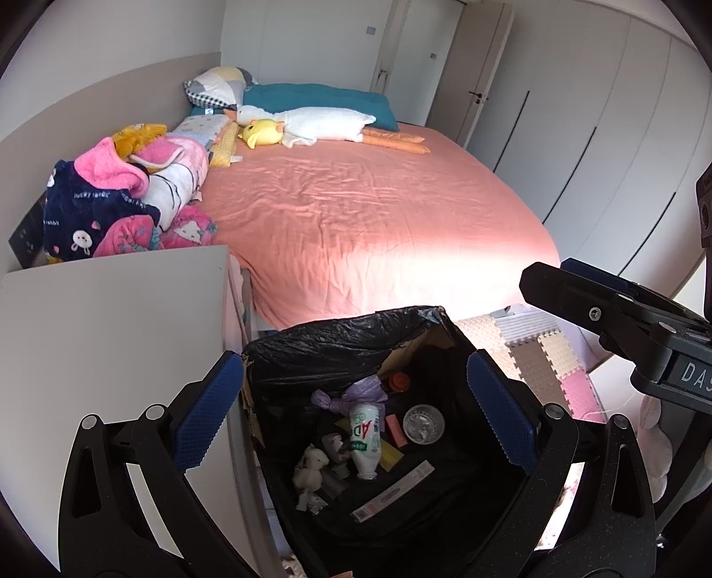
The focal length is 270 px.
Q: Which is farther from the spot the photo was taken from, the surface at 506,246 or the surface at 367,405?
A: surface at 506,246
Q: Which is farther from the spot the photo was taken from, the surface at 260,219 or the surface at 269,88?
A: surface at 269,88
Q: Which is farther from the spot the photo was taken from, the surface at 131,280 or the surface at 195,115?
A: surface at 195,115
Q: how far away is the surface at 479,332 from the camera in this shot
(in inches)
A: 49.5
